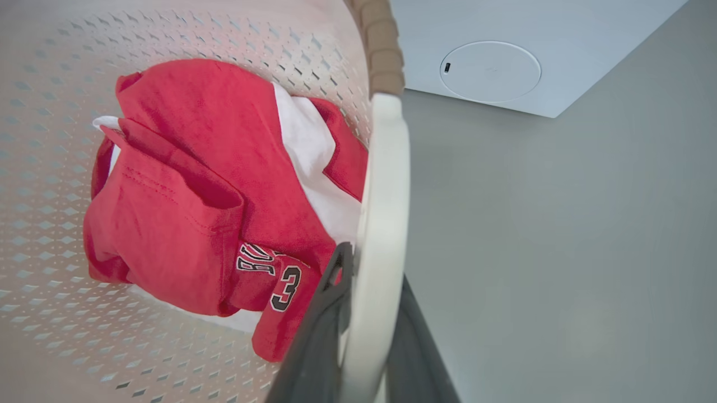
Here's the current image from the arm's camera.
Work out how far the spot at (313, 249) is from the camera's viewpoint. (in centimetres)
15.7
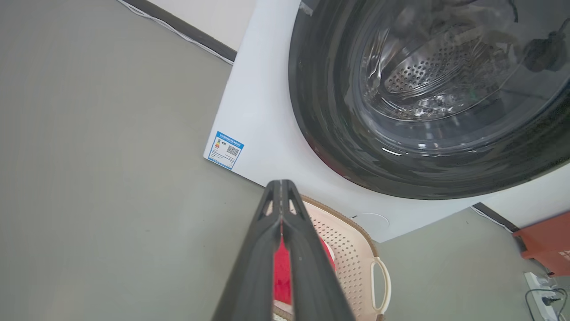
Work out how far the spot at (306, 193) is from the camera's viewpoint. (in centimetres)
57.8
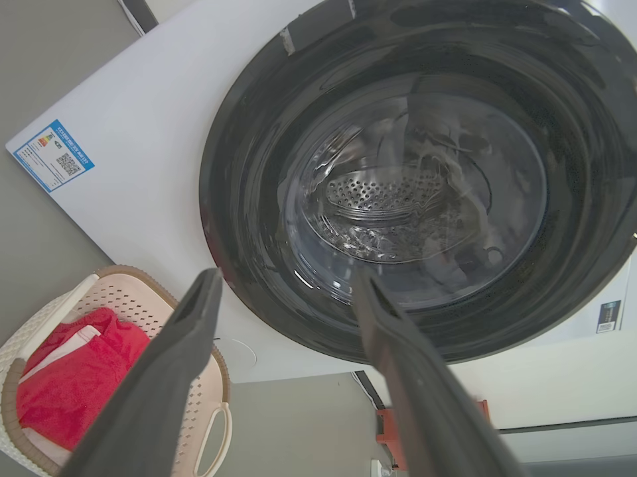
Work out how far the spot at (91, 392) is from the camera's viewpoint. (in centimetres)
36.7
